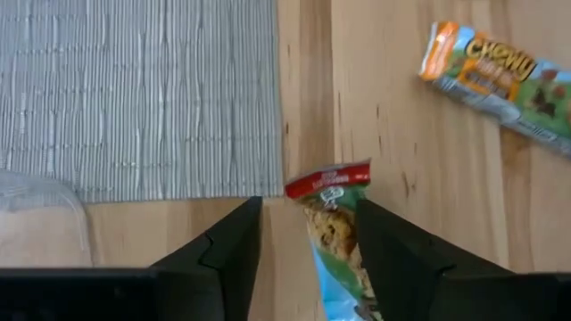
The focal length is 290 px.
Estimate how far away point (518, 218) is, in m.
0.151
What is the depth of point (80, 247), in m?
0.154
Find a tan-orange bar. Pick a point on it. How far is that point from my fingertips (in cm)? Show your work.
Where the fingertips would meet: at (314, 213), depth ≈ 11.0 cm
Tan-orange bar: at (495, 76), depth ≈ 14.0 cm
Forward = object depth - fingertip depth = 14.0 - 11.0 = 3.0 cm
Right of the fingertips ≈ 9.2 cm
Down from the fingertips ≈ -6.2 cm
Total distance = √(forward² + right² + down²) = √(3.0² + 9.2² + (-6.2)²) = 11.5 cm
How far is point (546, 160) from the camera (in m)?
0.153
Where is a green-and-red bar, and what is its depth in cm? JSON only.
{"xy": [335, 222], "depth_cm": 13.6}
